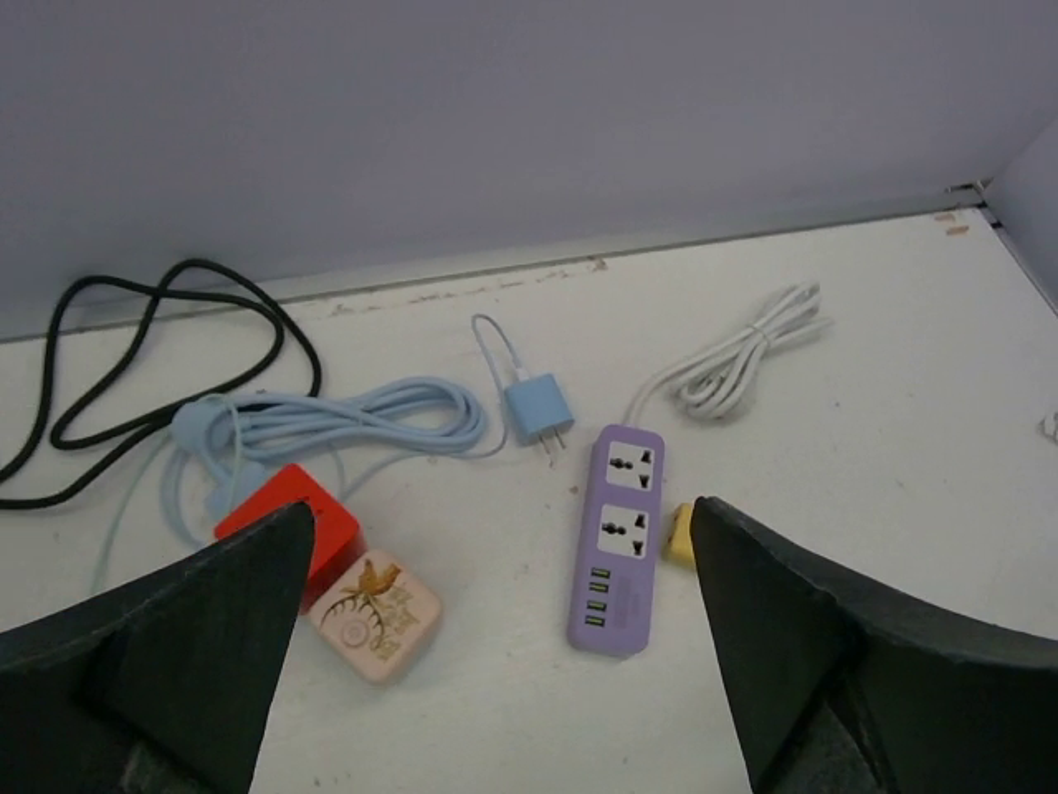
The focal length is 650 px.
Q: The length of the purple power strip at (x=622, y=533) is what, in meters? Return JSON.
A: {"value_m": 0.160}
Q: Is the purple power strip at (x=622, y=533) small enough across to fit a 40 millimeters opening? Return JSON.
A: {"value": false}
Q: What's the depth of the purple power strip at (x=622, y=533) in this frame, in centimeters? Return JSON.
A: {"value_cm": 44.9}
